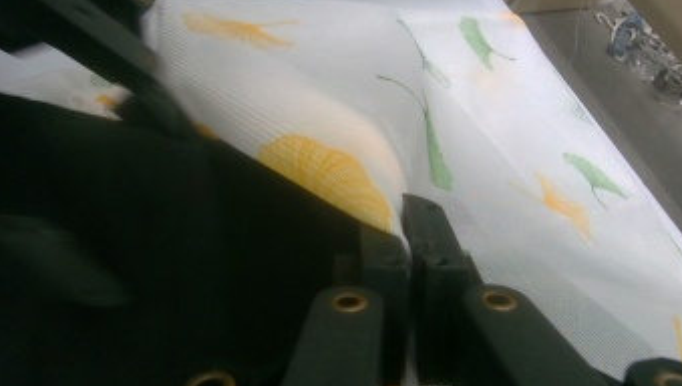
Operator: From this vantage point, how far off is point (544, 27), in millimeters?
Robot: Close to 1389 millimeters.
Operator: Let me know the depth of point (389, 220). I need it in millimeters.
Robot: Maybe 100 millimeters.
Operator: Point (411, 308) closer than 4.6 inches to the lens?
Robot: Yep
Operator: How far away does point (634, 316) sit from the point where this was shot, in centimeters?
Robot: 28.1 centimeters or so.
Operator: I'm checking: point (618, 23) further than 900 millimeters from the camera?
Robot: Yep
